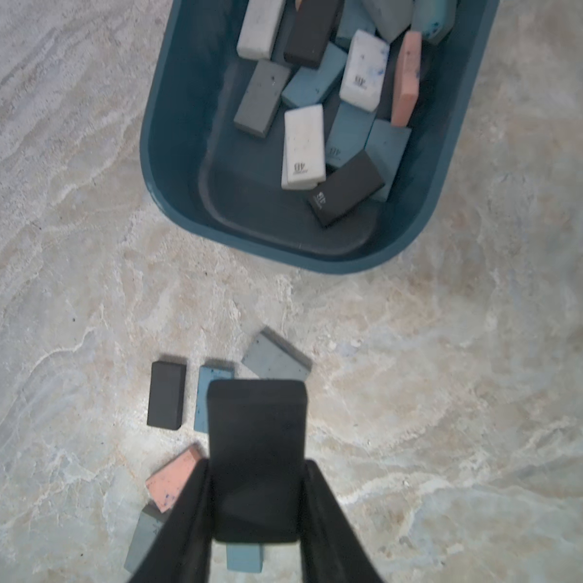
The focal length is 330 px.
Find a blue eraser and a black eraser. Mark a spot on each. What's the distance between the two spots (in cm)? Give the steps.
Blue eraser: at (307, 90), depth ~ 22.1 cm
Black eraser: at (353, 183), depth ~ 20.8 cm
Difference in the image plane ~ 6.8 cm
Depth difference = 22.1 - 20.8 = 1.3 cm
Distance = sqrt(difference in the image plane**2 + depth difference**2) = sqrt(6.8**2 + 1.3**2) = 6.9 cm
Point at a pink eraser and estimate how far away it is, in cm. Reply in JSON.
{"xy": [408, 61], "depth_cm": 19.4}
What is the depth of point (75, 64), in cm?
27.2
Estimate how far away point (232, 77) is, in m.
0.241
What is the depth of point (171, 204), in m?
0.184
